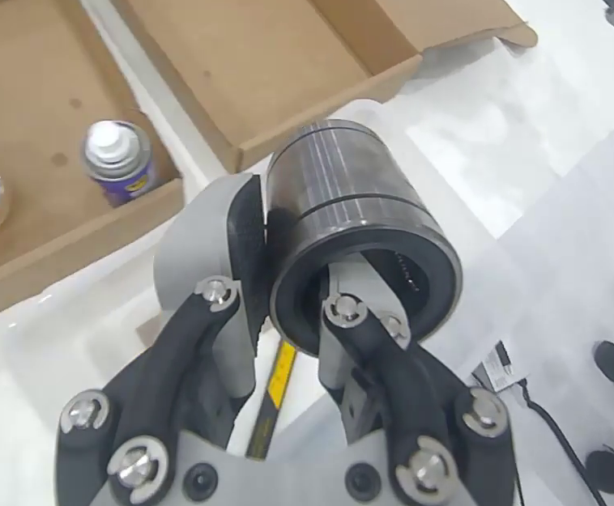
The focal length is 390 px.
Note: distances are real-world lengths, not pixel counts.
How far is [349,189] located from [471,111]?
403mm

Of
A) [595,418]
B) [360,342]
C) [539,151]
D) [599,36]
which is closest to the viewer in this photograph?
[360,342]

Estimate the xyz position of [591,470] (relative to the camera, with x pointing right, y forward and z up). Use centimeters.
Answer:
(76.7, 110.1, -58.8)

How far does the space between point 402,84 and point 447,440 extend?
392 mm

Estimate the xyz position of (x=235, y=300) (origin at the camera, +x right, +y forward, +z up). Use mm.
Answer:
(-17, 95, -12)

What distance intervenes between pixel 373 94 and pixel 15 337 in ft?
1.205

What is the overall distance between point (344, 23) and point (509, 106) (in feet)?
0.736

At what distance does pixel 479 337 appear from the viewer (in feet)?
0.947

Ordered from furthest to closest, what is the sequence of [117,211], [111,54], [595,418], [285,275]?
[595,418] → [111,54] → [117,211] → [285,275]

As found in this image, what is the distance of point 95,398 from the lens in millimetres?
77

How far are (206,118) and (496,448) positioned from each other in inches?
11.63

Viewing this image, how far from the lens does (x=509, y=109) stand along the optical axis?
0.460 metres

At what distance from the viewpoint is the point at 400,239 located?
107 millimetres

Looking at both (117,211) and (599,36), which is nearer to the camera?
(117,211)

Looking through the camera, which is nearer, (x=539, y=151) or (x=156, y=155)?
(x=156, y=155)

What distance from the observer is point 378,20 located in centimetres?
37.0

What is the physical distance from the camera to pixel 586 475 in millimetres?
1104

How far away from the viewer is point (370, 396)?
0.279 feet

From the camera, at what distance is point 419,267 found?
118mm

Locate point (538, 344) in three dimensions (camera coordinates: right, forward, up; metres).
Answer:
(0.665, 1.177, -0.261)

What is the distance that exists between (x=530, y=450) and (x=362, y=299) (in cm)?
125.3

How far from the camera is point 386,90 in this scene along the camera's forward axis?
0.376 metres

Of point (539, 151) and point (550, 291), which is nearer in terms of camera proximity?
point (539, 151)
